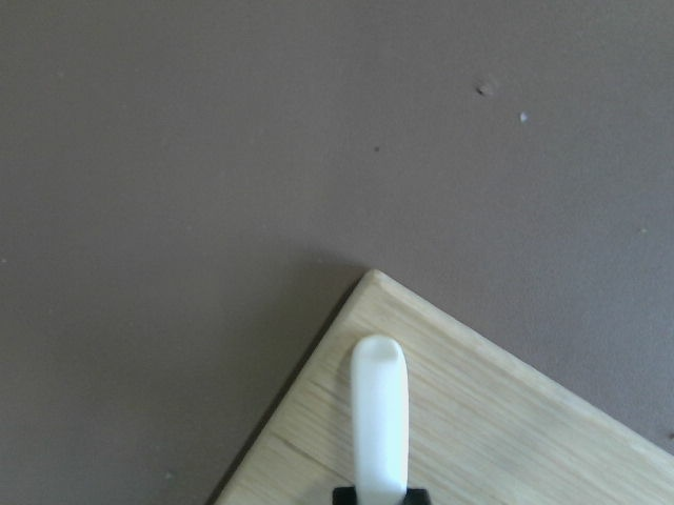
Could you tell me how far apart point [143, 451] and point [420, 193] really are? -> 144 millimeters
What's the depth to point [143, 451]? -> 188 millimeters
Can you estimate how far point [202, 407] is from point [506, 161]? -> 141 millimeters
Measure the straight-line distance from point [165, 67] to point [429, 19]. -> 91 millimeters
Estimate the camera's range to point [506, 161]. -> 166 millimeters
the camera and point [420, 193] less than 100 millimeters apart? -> no
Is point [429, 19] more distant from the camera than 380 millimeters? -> no
